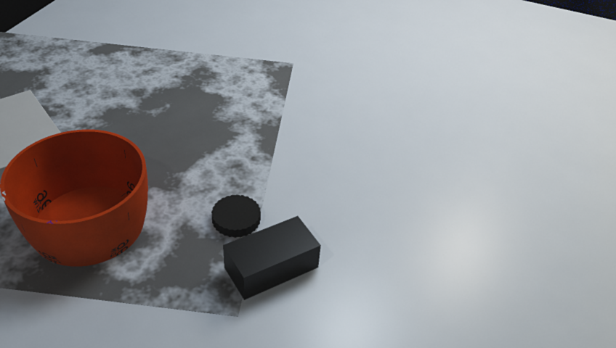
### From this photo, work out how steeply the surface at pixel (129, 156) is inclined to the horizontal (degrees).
86

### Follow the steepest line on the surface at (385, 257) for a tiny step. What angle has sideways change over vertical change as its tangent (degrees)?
90

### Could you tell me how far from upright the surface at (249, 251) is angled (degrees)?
90

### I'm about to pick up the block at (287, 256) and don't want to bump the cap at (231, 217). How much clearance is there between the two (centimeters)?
2.8

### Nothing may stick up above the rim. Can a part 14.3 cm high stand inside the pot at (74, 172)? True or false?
False

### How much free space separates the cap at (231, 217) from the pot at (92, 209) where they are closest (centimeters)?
6.8

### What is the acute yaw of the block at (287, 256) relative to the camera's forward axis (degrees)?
56

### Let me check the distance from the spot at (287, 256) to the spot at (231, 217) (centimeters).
9.6

